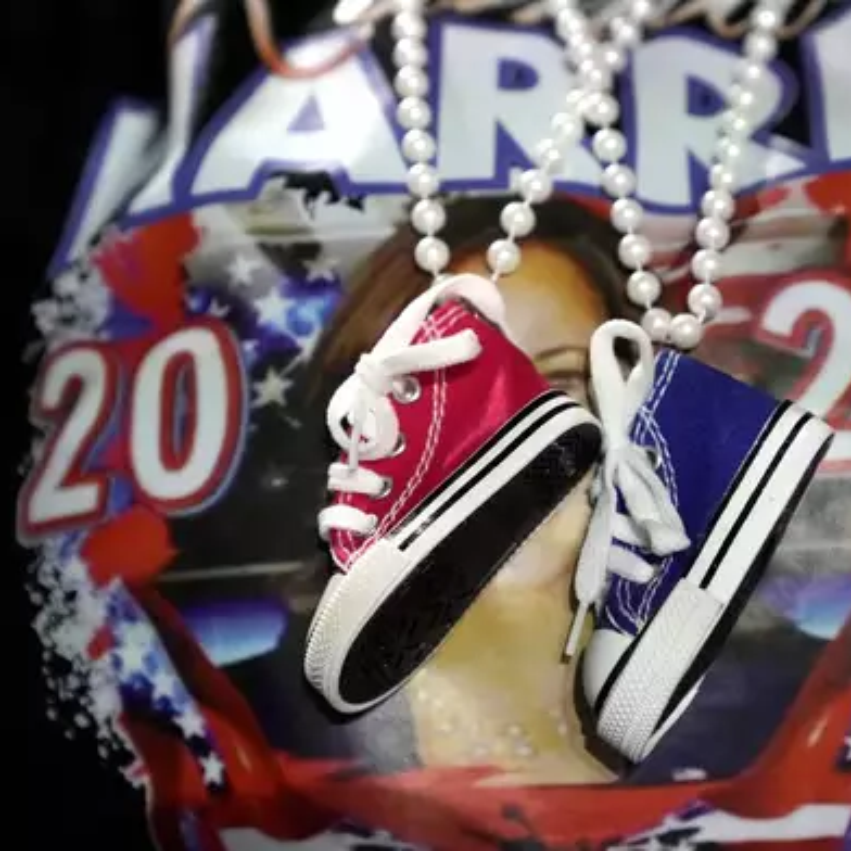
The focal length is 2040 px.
- 30 inches — is the spot at x=220, y=728 closer than that to the camera?
Options: Yes | No
- Yes
- Give me the depth of the miniature red sneaker at x=435, y=485.
Options: 15.0 inches | 8.6 inches
- 15.0 inches
- Give me the difference in range between the spot at x=24, y=200 and the white rubber sole at x=710, y=585, the first being farther.
Options: 2.3 inches | 3.6 inches
- 2.3 inches
- What depth would a depth sensor at the camera report for the blue canvas shoe?
Options: 22.8 inches | 6.3 inches | 9.7 inches | 14.9 inches
- 14.9 inches
